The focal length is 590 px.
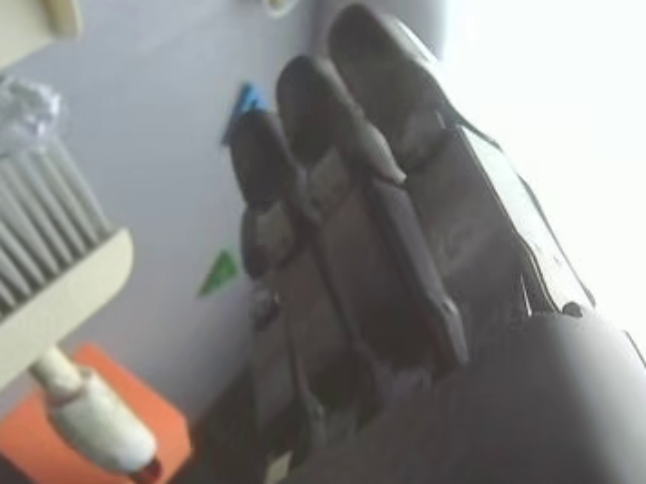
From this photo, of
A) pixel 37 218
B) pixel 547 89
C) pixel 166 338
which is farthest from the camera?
pixel 166 338

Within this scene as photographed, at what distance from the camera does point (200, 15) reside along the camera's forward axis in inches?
15.25

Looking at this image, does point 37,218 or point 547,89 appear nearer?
point 37,218

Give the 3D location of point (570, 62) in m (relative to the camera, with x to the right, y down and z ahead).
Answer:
(0.168, -0.120, 0.420)

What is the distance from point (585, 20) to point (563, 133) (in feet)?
0.271

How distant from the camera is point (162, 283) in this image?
20.53 inches

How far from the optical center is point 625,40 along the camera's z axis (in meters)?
0.394

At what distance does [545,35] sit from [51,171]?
321mm

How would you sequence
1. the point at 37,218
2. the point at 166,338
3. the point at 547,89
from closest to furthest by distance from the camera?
the point at 37,218 < the point at 547,89 < the point at 166,338

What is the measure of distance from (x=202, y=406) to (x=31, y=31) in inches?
24.10

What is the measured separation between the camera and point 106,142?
37.3 cm

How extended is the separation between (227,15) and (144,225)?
156 mm

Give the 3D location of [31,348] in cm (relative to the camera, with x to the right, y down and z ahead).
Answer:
(-15.8, 5.9, 32.6)

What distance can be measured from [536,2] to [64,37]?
0.288 m

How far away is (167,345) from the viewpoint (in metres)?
0.602

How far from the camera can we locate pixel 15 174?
311 mm

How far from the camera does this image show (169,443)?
18.11 inches

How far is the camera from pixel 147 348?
0.568 m

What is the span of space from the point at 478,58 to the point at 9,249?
33.5cm

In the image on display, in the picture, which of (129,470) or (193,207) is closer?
(129,470)

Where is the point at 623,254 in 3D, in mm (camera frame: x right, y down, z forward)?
(251, 10, 493)

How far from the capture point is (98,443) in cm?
36.4
